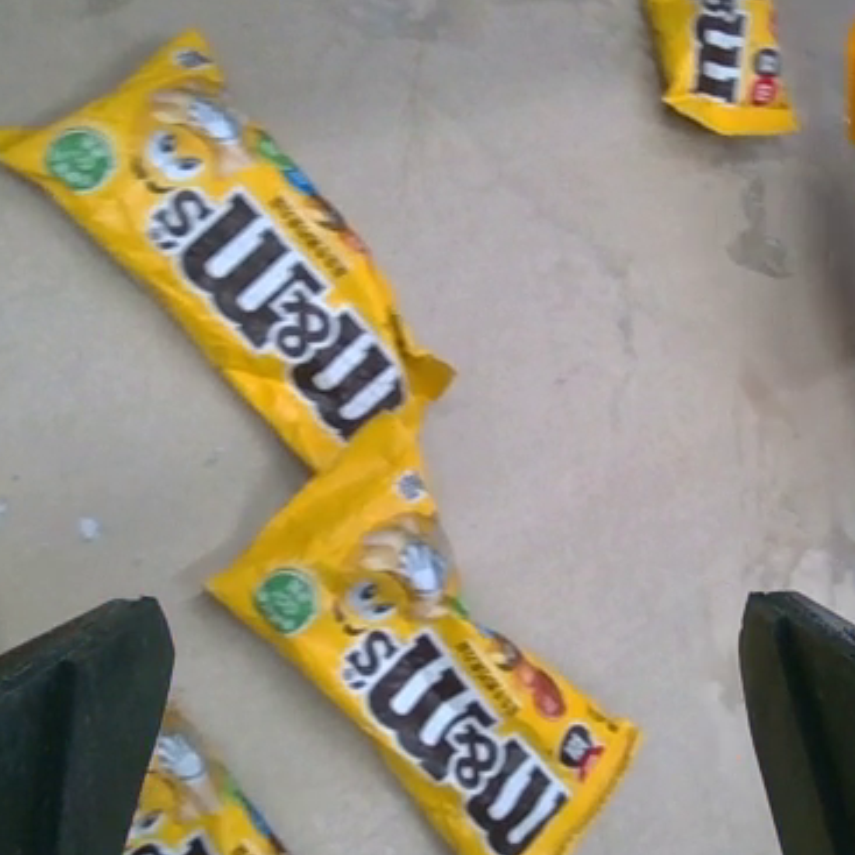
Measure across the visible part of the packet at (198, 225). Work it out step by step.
True size ≈ 10.4 cm
Edge pixels: (101, 100), (357, 429)
Apparent size = √((357 - 101)² + (429 - 100)²) = 417 px
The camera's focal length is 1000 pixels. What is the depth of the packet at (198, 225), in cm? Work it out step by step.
Depth = focal length × true size / apparent size = 1000 × 10.4 / 417 = 24.9 cm
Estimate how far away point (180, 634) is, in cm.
25.1
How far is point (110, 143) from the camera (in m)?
0.244
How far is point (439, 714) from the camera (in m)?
0.263
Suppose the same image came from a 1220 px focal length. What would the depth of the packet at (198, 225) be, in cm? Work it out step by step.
Depth = focal length × true size / apparent size = 1220 × 10.4 / 417 = 30.4 cm
